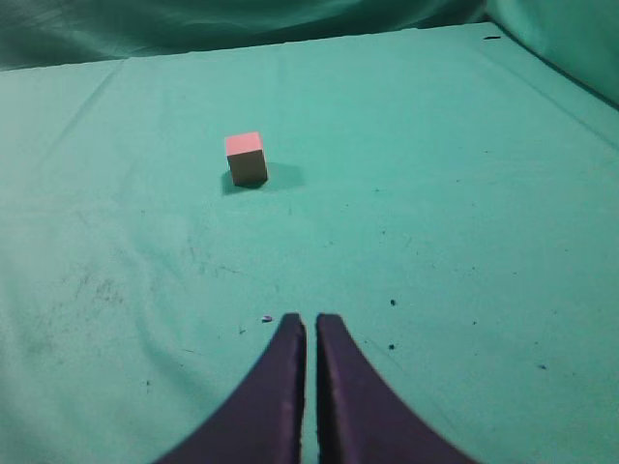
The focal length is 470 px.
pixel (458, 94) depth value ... 487 mm
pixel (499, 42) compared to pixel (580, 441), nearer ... pixel (580, 441)
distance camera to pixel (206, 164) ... 430 mm
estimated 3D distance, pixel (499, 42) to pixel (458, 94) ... 147 mm
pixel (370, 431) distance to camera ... 69 mm
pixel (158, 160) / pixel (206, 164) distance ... 49 mm
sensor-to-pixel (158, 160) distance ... 442 mm
